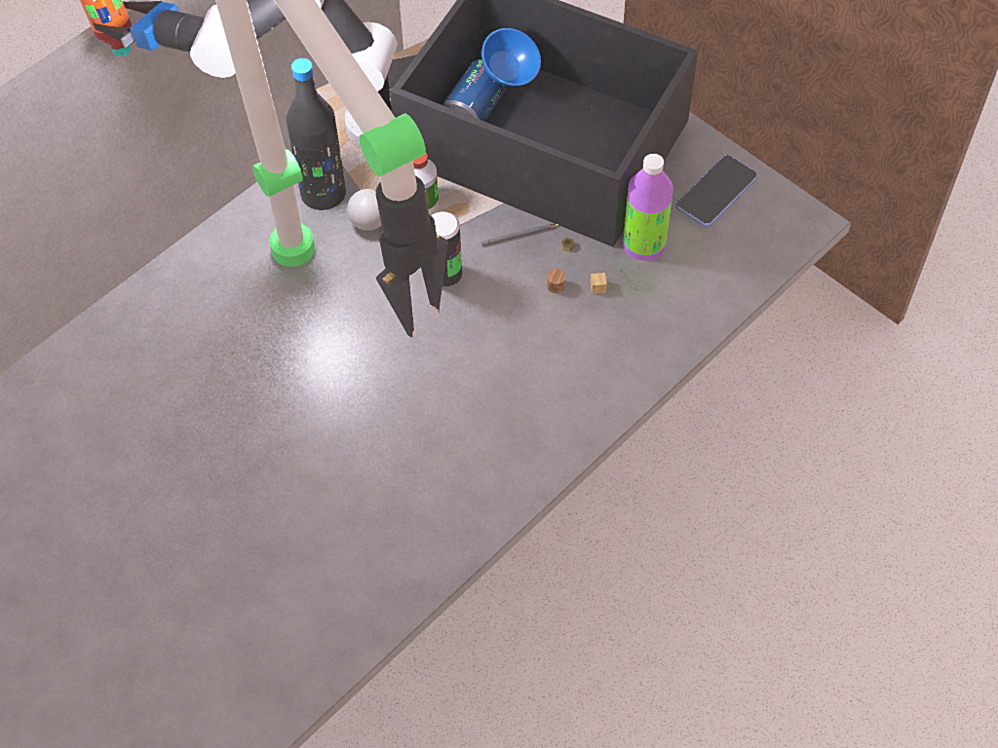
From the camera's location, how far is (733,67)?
10.063ft

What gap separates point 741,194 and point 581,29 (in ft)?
1.249

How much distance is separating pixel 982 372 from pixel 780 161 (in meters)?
0.593

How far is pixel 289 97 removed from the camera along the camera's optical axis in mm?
3102

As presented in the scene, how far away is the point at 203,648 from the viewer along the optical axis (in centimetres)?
215.8

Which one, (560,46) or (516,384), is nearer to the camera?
(516,384)

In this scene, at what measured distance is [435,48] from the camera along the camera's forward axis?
2.537m

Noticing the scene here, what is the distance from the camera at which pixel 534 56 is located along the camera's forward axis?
8.582 ft

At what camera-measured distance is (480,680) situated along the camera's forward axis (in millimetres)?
2818

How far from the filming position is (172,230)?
10.116 feet

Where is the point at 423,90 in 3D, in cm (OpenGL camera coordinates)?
(-12.4, 46.7, -256.2)

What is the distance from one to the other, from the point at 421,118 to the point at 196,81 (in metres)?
0.585

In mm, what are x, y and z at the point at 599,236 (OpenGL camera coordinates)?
(162, 222, -2506)

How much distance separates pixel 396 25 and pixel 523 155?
912 mm

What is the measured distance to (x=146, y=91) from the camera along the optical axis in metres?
2.773

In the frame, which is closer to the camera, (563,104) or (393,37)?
(393,37)
